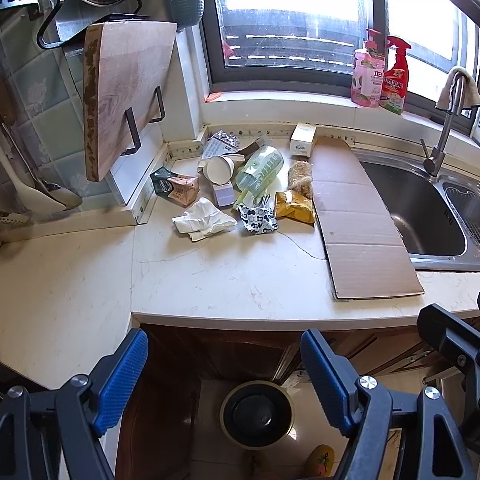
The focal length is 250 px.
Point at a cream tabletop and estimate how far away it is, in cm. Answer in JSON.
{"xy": [223, 274], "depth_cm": 37.1}
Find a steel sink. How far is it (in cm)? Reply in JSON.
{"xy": [421, 210], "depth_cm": 55.2}
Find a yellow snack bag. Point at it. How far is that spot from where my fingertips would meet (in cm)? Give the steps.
Where the fingertips would meet: at (221, 332), depth ~ 13.1 cm
Yellow snack bag: at (294, 205), depth ~ 39.7 cm
Forward = object depth - fingertip depth = 39.7 - 13.1 = 26.6 cm
Right of the fingertips ~ 12.6 cm
Down from the fingertips ~ -14.2 cm
Straight-line distance = sqrt(forward**2 + right**2 + down**2) = sqrt(26.6**2 + 12.6**2 + (-14.2)**2) = 32.7 cm
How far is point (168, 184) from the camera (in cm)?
46.2
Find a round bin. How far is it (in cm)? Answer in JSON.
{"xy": [257, 415], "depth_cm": 84.8}
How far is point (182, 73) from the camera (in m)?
0.424
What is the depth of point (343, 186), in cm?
45.3
